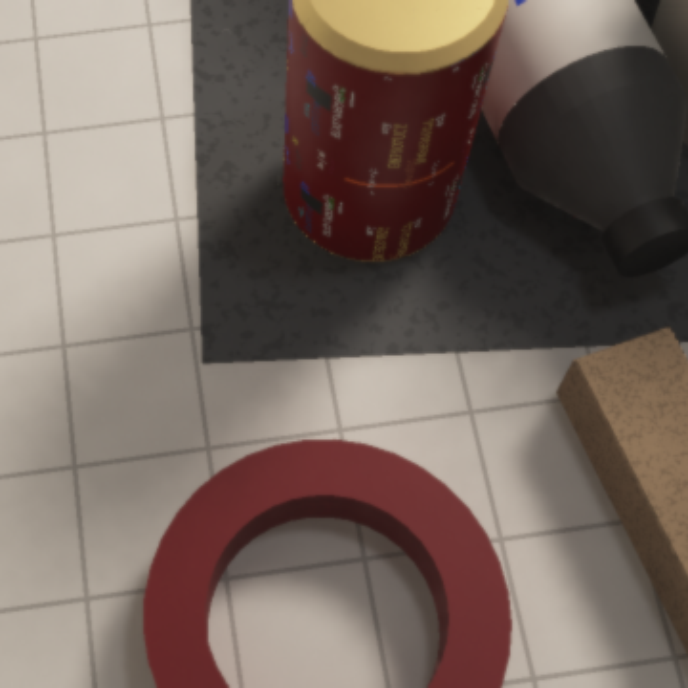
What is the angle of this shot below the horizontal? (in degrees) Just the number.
65
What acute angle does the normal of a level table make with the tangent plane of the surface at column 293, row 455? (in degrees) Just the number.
90
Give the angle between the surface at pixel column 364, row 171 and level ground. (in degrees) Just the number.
90
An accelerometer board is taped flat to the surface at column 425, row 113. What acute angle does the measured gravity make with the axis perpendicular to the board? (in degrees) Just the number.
90
